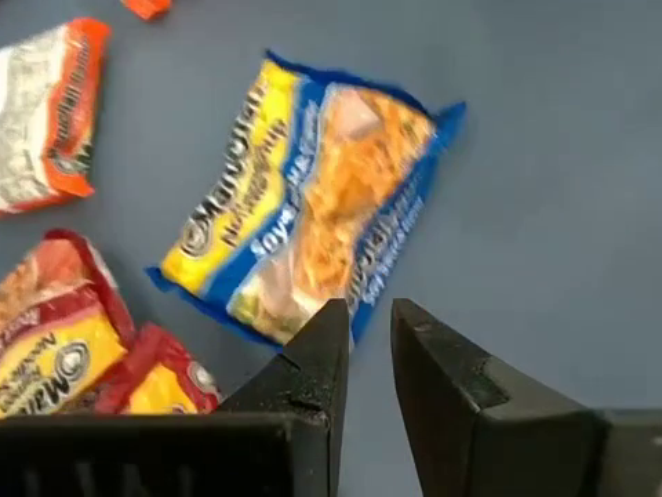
- How far is the point at (x=432, y=417) to the point at (x=225, y=151) in centimetres? Digits only.
= 21.6
- Determine the additional camera distance of the point at (x=3, y=220) over the point at (x=446, y=348). Report lengths in centimetres. Digits only.
= 25.4
- The point at (x=202, y=424) from the point at (x=3, y=220), distance in centimetres? Digits only.
= 37.6
- Let me check the distance from the point at (x=159, y=307) to the point at (x=72, y=159). Report lengths in centimetres. Digits only.
= 11.9
- Range to the point at (x=432, y=417) in centimetres? Digits only.
= 7.5
- Estimate depth: the point at (x=202, y=424). Report lengths in centimetres. Digits only.
= 3.6
